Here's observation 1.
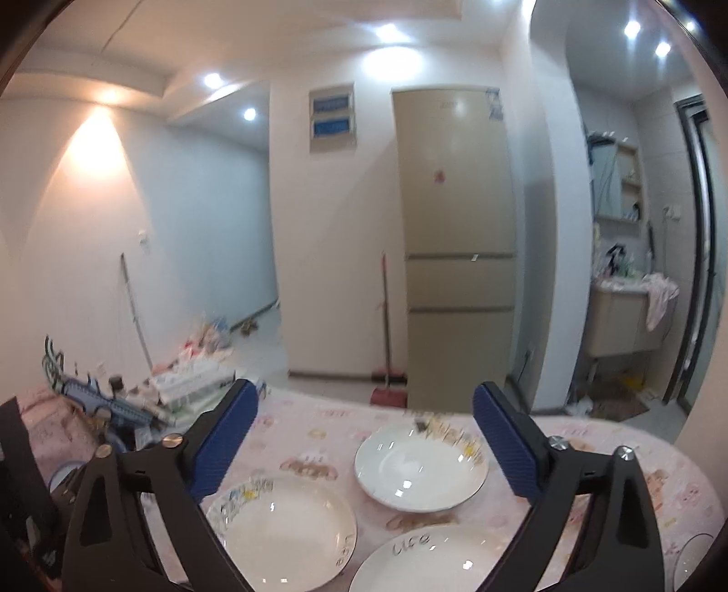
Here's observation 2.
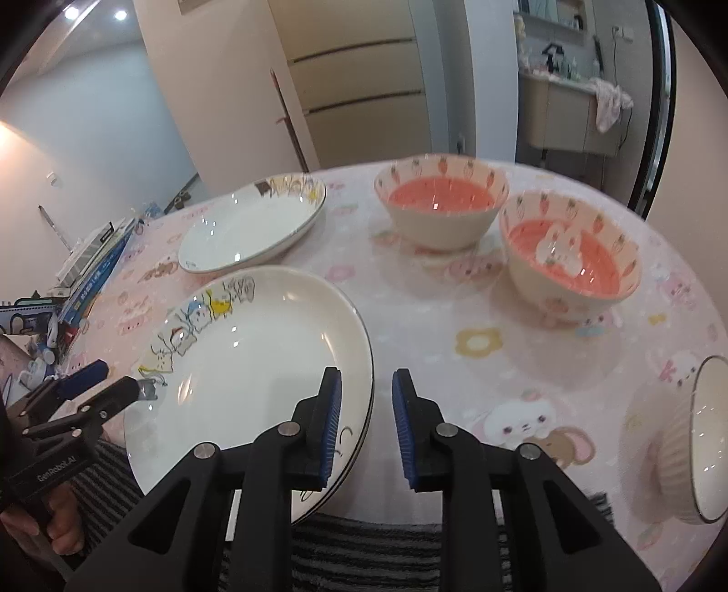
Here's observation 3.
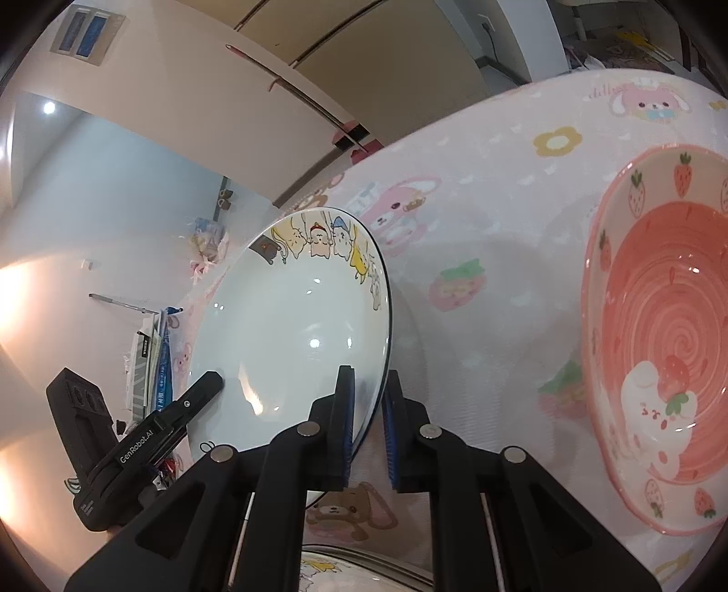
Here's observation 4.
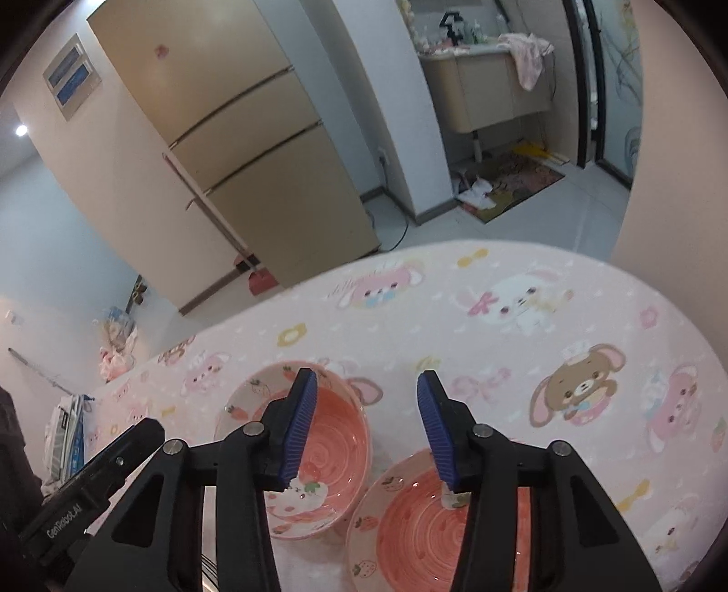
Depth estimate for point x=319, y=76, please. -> about 3.5 ft
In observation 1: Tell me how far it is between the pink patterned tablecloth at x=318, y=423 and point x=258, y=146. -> about 12.6 ft
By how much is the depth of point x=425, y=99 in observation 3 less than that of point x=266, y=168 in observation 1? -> 9.2 ft
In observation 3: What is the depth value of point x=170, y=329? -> about 1.4 ft
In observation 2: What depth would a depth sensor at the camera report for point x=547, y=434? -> about 0.4 ft
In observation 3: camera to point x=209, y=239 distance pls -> about 7.8 ft
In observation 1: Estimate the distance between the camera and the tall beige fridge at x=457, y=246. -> about 3.8 ft
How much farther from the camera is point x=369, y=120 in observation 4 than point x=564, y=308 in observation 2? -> 3.3 ft
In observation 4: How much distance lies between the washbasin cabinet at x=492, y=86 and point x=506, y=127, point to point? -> about 2.5 ft
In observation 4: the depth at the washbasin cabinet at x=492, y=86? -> about 3.0 ft
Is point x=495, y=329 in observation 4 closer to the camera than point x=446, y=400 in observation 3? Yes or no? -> no
